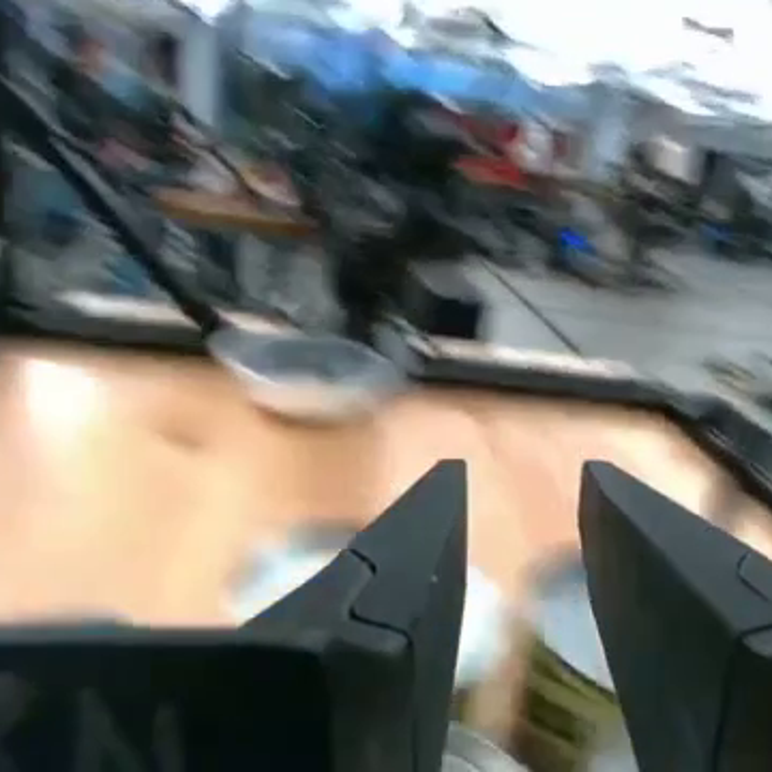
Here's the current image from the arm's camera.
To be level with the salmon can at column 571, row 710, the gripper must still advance 0.033 m.
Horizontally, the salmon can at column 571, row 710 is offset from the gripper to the right.
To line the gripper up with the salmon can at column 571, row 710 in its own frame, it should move 0.018 m to the right and 0.077 m down.
